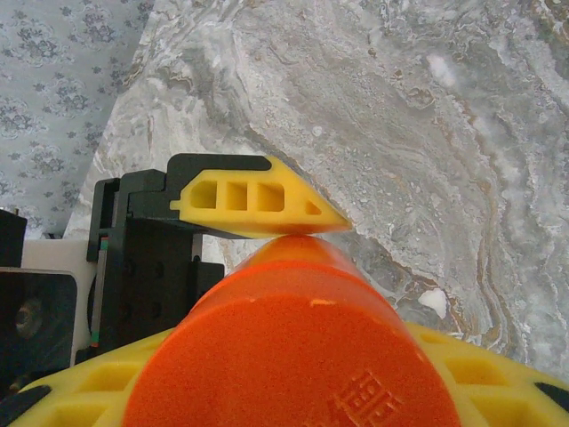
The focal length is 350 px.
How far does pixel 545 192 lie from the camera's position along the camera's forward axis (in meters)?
0.228

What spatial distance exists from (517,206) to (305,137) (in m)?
0.185

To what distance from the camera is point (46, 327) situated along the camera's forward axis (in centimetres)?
9.5

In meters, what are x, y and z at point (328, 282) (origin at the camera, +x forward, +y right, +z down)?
(0.061, 0.007, 0.012)

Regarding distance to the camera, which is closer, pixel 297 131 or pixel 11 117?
pixel 297 131

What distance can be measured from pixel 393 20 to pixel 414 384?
0.323 metres

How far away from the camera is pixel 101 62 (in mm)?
552

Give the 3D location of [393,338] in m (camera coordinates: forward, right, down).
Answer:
(0.051, 0.016, 0.018)

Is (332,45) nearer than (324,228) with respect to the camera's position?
No

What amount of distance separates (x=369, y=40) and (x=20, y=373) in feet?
1.077

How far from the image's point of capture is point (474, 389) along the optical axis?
6.1 centimetres

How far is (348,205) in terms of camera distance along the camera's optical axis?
0.305m

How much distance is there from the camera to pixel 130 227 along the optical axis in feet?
0.434

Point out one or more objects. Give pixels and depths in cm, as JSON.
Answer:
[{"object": "orange cap", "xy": [284, 338], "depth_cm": 5.1}]

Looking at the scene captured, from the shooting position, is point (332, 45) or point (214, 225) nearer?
point (214, 225)

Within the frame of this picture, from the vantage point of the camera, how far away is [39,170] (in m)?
0.567

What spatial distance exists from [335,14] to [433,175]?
18.6 centimetres

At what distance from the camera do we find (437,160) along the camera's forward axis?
0.267 m
